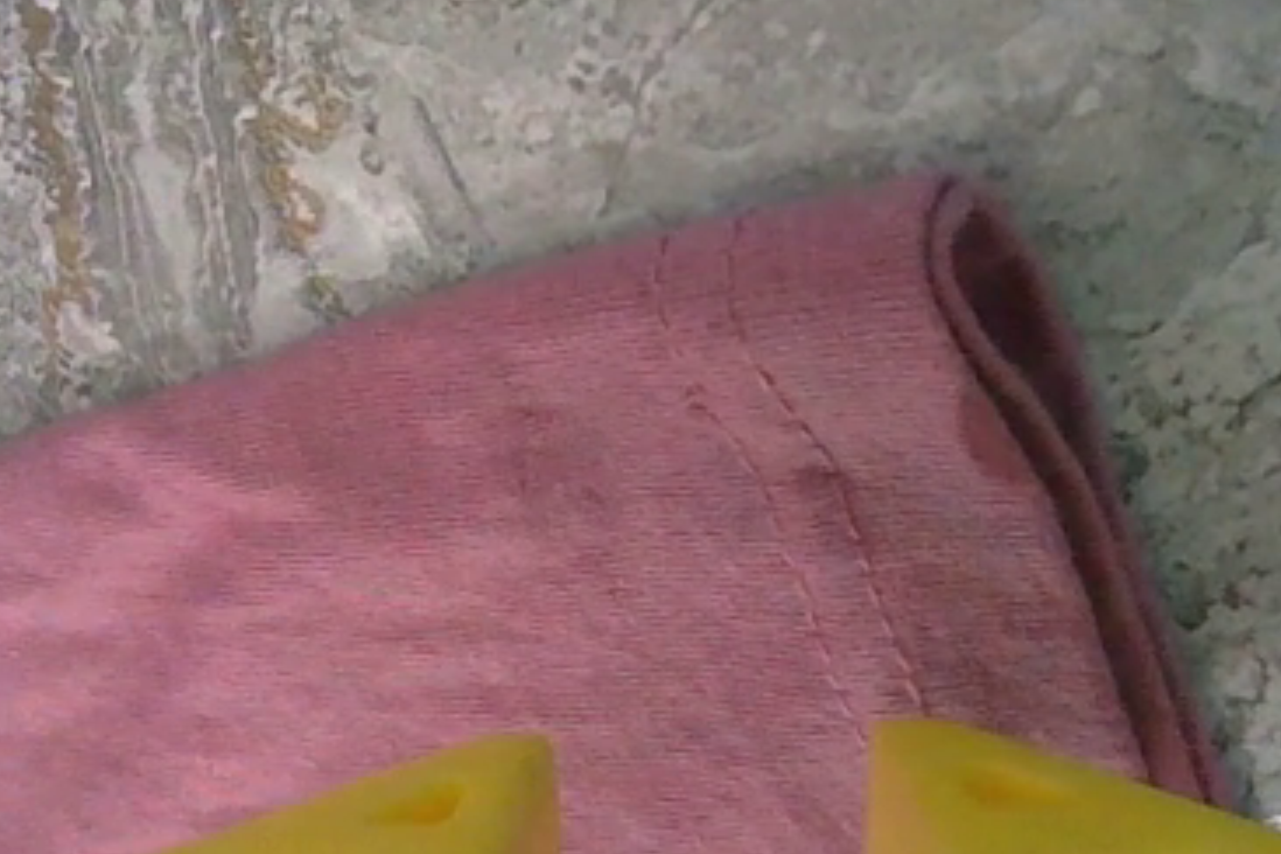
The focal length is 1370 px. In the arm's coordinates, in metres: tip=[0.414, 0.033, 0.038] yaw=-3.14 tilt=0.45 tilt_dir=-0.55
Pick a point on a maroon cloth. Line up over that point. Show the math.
Maroon cloth: at (687, 502)
Where the gripper would land: (789, 682)
Gap right in the image ≈ -0.007 m
Gap up in the image ≈ 0.015 m
Image right, in the arm's axes = (cos(yaw), sin(yaw)) = (cos(-3.14), sin(-3.14)) = (-1.000, -0.002)
Image up, in the arm's axes = (-sin(yaw), cos(yaw)) = (0.002, -1.000)
Move = gap right * image right + gap up * image up = -0.007 * (-1.000, -0.002) + 0.015 * (0.002, -1.000) = (0.007, -0.015) m
New position = tip + move = (0.414, 0.033) + (0.007, -0.015) = (0.421, 0.018) m
Length of the move = sqrt(0.007^2 + (-0.015)^2) = 0.017 m
Lined up to begin with (within 0.02 m)? 0.017 < 0.02, so yes
